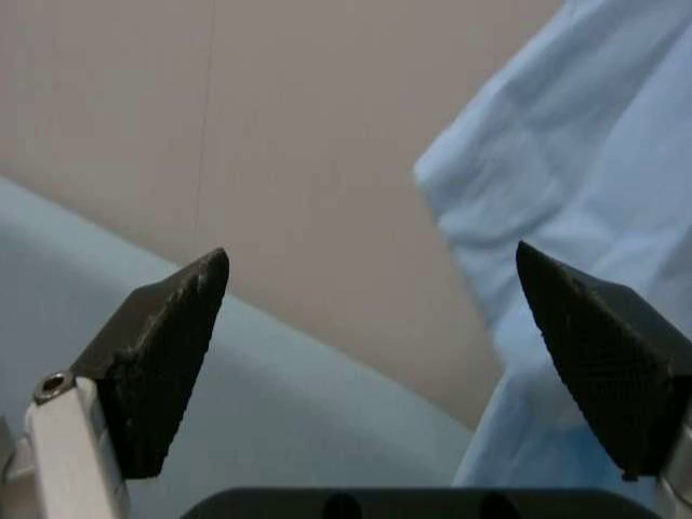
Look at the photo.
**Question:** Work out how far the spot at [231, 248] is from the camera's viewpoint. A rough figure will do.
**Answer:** about 69 cm

